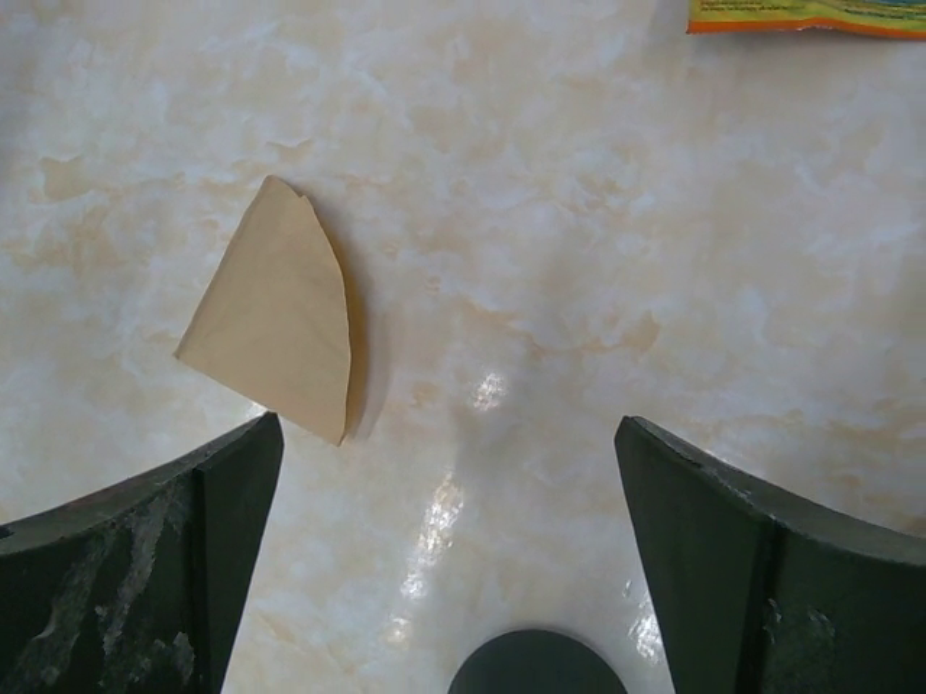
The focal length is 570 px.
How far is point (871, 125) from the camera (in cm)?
26.5
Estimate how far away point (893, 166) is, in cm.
26.1
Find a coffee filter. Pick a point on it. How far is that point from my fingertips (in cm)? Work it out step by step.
Where the fingertips would meet: at (448, 428), depth ≈ 14.9 cm
Coffee filter: at (282, 311), depth ≈ 29.0 cm
Forward = object depth - fingertip depth = 29.0 - 14.9 = 14.1 cm
Right of the fingertips ≈ -8.9 cm
Down from the fingertips ≈ -4.1 cm
Total distance = √(forward² + right² + down²) = √(14.1² + (-8.9)² + (-4.1)²) = 17.2 cm
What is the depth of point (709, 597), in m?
0.097
